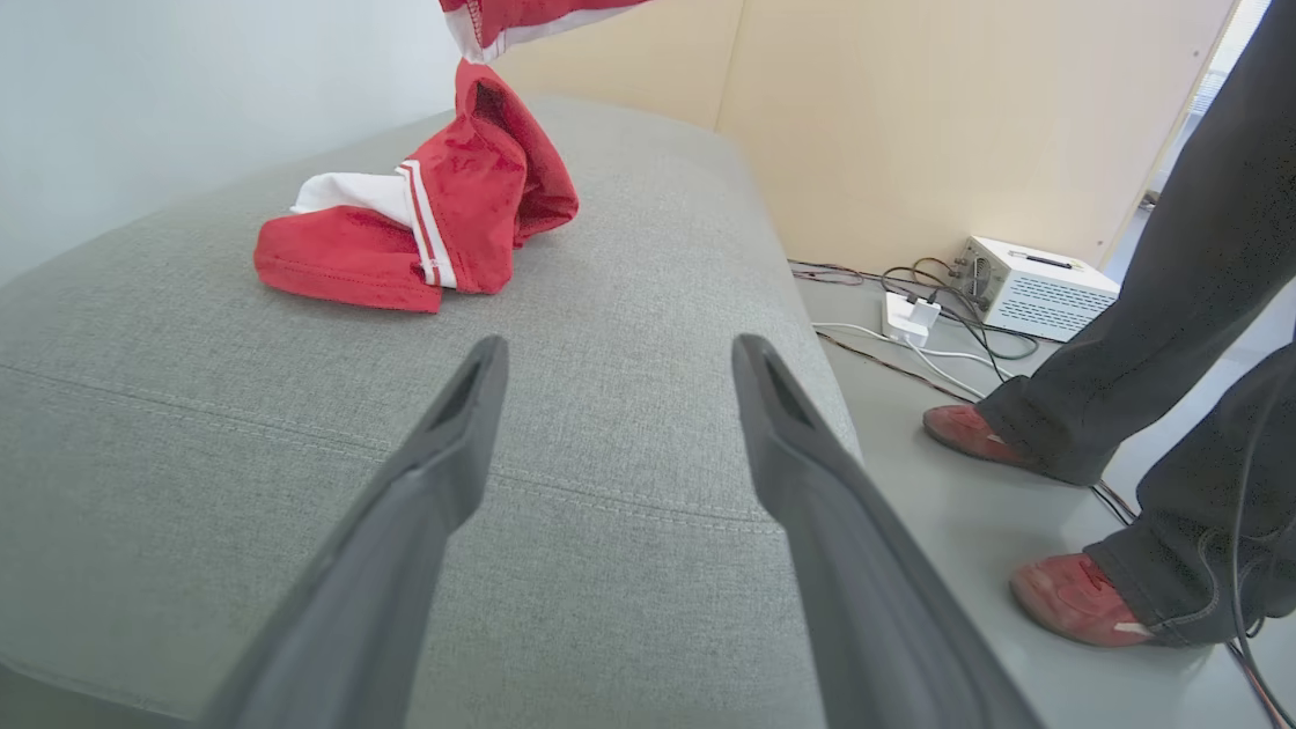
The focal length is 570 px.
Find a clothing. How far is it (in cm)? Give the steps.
Location: (395, 235)
Endpoints: (322, 298), (541, 129)
Size in the image = √((541 − 322)² + (298 − 129)²) = 277 px
Actual size ≈ 15.5 cm
Distance from the camera = focal length × actual size ÷ size in the image = 570 × 15.5 ÷ 277 = 31.9 cm
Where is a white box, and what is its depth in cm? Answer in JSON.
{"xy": [1043, 293], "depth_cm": 128.7}
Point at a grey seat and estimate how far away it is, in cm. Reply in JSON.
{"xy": [168, 409], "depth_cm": 25.9}
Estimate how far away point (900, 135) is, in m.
1.30
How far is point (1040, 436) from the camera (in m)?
0.83
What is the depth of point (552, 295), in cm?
35.5
